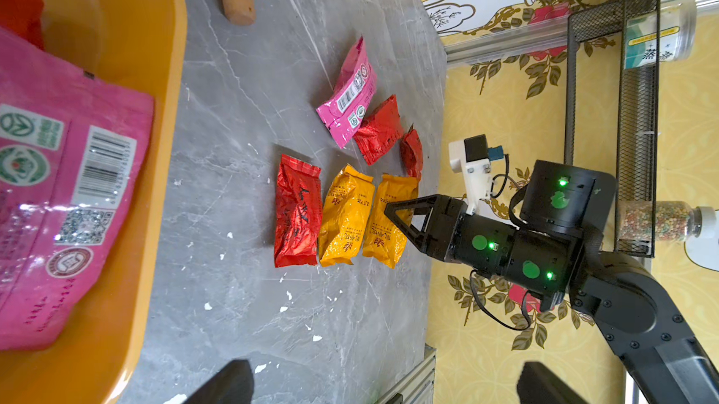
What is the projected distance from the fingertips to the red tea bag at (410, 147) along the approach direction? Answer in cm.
Approximately 43.0 cm
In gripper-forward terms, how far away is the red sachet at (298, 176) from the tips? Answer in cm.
Approximately 20.4 cm
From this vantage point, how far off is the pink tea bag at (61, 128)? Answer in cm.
Approximately 12.1 cm
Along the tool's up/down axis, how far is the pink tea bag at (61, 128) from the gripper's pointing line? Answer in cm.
Up by 6.5 cm
